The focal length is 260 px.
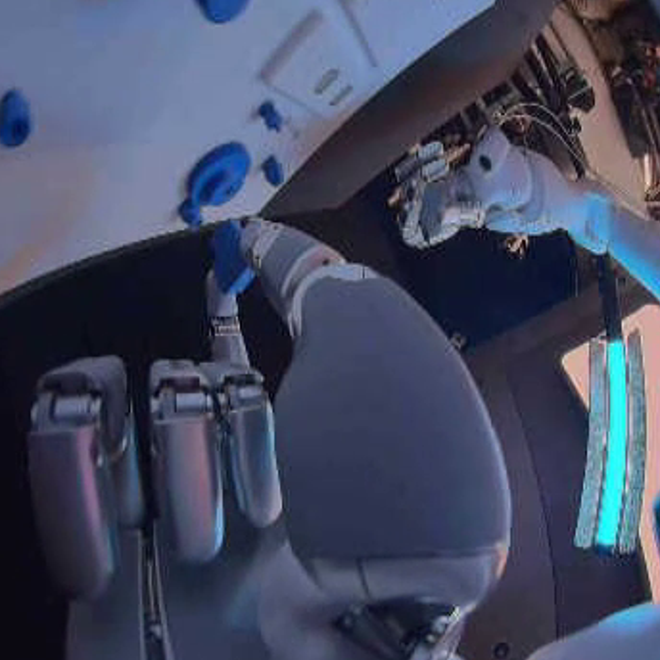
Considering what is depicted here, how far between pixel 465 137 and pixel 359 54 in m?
1.54

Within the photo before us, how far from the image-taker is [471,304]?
2.50 metres

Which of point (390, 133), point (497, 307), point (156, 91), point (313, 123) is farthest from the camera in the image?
point (497, 307)

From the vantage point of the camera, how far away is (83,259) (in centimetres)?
14.6

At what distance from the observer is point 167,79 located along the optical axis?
3.41 inches

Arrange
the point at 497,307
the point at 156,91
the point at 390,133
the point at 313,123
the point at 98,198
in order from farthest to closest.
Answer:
the point at 497,307 > the point at 390,133 > the point at 313,123 > the point at 98,198 > the point at 156,91

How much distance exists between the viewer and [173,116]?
11.2cm

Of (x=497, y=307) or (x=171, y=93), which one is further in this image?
(x=497, y=307)

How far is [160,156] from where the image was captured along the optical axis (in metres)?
0.13

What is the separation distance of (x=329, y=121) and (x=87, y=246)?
257 millimetres

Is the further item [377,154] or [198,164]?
[377,154]

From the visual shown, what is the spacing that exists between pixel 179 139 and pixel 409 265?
274.0cm

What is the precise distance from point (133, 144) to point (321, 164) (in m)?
0.29

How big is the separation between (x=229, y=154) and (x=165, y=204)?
0.07 metres

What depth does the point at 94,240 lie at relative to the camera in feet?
0.47

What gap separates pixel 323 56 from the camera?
5.64 inches

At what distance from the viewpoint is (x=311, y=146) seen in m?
0.28

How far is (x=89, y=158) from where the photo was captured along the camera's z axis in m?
0.09

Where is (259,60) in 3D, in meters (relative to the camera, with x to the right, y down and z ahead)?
(-0.037, -0.134, 0.122)

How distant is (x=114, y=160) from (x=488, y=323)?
292.5 centimetres

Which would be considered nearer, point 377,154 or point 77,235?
point 77,235

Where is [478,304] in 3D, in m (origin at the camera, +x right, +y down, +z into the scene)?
(1.537, -0.214, 2.454)

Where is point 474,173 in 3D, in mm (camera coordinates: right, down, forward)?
(208, -172, 313)
